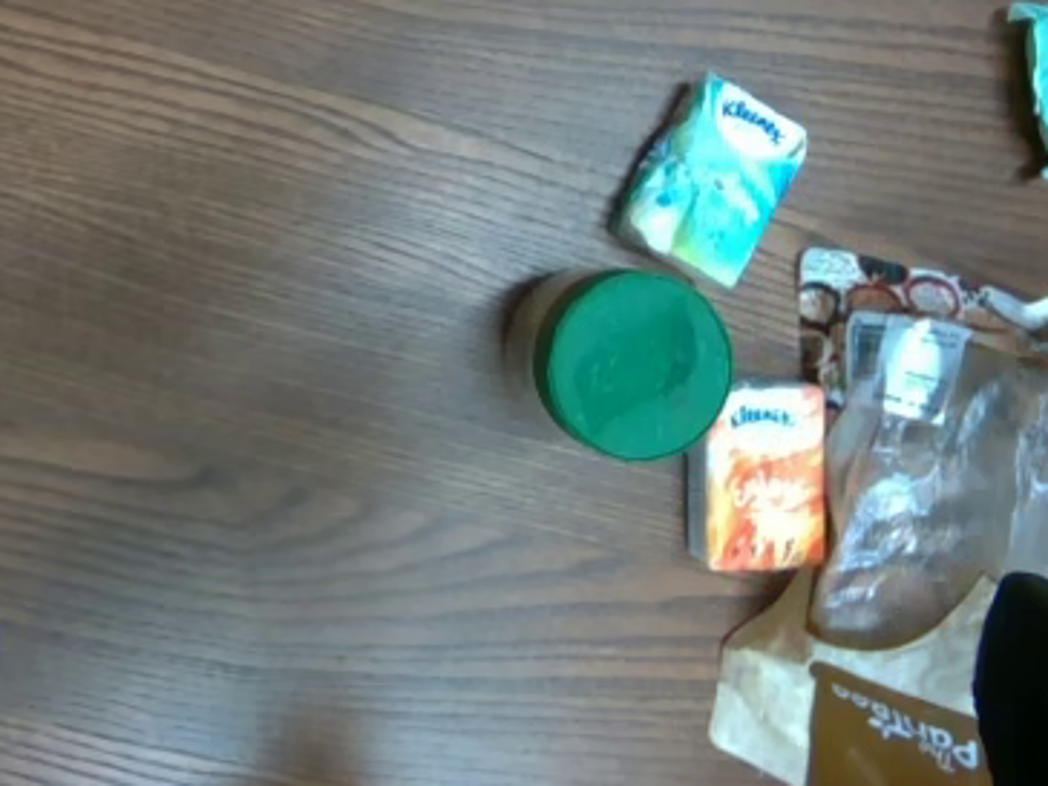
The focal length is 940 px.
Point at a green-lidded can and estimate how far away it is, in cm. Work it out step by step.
Location: (623, 355)
Endpoints: (621, 272), (621, 459)
Apparent span = 459 - 272 = 187 px
Real span ≈ 6.3 cm
Depth = focal length * real span / apparent span = 940 * 6.3 / 187 = 31.7 cm
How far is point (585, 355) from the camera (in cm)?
31.4
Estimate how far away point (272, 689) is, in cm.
39.0
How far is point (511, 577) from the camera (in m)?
0.399
